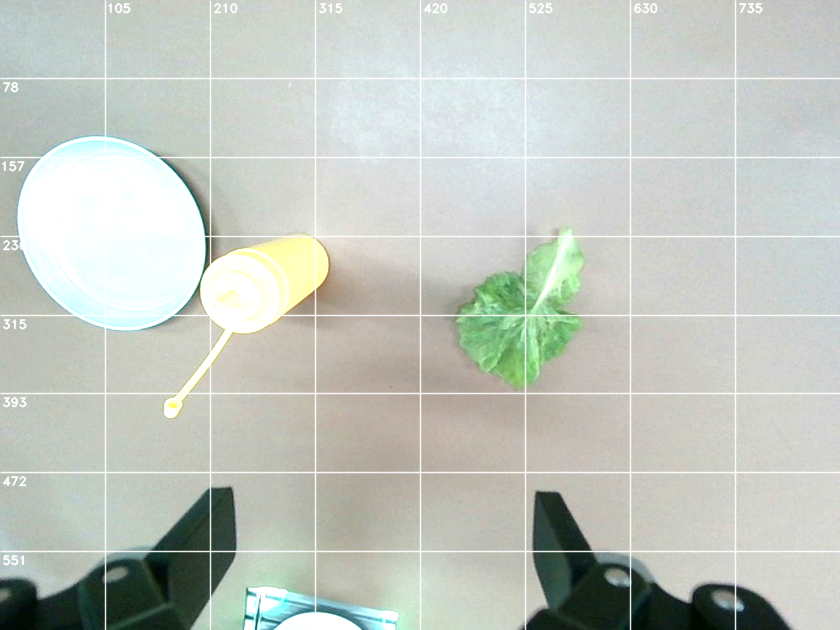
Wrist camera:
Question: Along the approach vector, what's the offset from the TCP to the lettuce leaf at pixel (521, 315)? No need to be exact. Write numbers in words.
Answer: fourteen inches

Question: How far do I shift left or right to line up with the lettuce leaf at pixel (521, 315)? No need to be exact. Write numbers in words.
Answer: right by five inches

